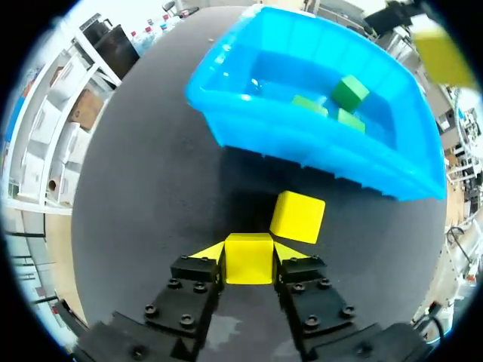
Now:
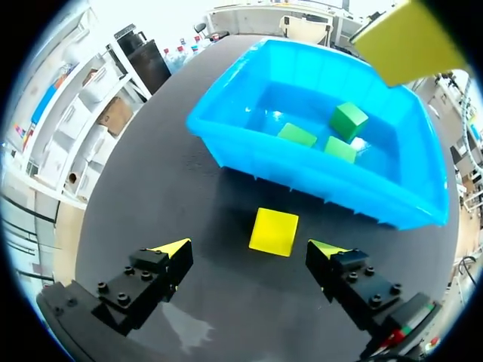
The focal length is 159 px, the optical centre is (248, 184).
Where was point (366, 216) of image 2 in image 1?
[373, 189]
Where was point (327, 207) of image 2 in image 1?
[338, 183]
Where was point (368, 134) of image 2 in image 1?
[366, 108]
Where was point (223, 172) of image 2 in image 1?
[225, 152]
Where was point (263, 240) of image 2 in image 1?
[289, 227]
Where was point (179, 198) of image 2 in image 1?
[176, 189]
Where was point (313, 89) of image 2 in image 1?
[309, 59]
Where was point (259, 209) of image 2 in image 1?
[282, 193]
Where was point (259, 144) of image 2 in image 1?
[291, 121]
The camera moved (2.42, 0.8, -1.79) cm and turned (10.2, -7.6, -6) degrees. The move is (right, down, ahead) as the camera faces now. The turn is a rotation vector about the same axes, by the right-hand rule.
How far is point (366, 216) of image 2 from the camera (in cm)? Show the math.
In image 1: (373, 189)
Lens distortion: too large to triangulate
Depth by eye ≈ 12.7 cm
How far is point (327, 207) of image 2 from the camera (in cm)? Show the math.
In image 1: (338, 183)
Lens distortion: too large to triangulate
Depth by eye ≈ 13.6 cm
